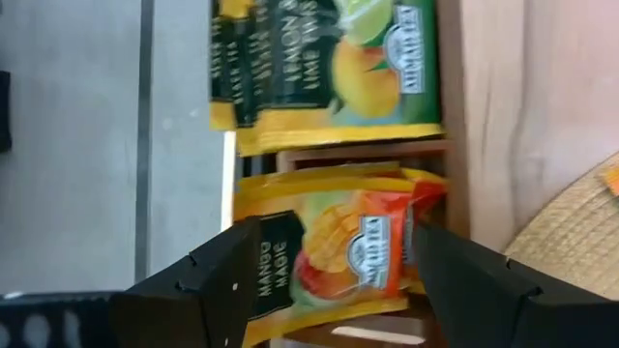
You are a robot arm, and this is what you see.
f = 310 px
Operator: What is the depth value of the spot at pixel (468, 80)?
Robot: approx. 16.2 cm
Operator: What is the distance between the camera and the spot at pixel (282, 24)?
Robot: approx. 11.7 cm
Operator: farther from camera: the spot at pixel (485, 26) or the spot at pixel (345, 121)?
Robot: the spot at pixel (485, 26)
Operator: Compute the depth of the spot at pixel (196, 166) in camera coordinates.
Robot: approx. 125.7 cm
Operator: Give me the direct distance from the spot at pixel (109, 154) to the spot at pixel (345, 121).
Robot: approx. 163.9 cm
